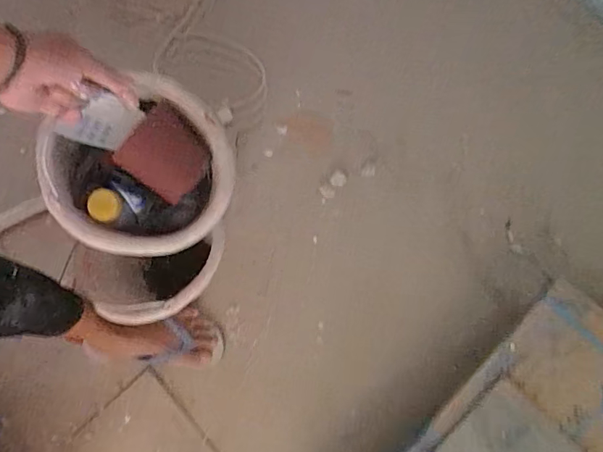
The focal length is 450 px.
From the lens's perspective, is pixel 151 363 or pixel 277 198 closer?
pixel 151 363

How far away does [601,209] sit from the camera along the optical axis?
1.012 meters

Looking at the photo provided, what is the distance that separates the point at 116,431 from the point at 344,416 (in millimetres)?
420

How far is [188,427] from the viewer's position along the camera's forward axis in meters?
0.824

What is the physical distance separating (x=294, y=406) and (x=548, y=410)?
0.419 meters

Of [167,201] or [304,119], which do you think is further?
[304,119]

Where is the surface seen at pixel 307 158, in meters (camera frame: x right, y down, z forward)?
(0.014, -0.150, 1.004)

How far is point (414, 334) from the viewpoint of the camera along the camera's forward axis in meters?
0.843

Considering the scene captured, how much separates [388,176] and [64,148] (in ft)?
2.082

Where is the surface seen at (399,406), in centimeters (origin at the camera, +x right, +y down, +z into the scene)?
(17.5, 32.2, 79.8)

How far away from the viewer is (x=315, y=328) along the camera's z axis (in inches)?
34.48

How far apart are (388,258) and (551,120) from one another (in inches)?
21.02

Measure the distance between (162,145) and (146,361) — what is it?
0.433 metres

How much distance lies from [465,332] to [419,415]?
6.84 inches

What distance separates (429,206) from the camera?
957 mm

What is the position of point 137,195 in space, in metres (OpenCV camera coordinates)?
(-0.232, -0.043, 0.633)

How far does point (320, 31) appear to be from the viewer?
4.656ft

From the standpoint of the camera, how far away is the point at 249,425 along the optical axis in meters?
0.822

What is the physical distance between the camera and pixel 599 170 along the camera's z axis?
1.028 m

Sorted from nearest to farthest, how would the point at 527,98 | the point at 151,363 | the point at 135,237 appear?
1. the point at 135,237
2. the point at 151,363
3. the point at 527,98

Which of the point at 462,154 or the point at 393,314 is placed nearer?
the point at 393,314

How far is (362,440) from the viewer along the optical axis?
2.592 ft

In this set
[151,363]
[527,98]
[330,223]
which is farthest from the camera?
[527,98]
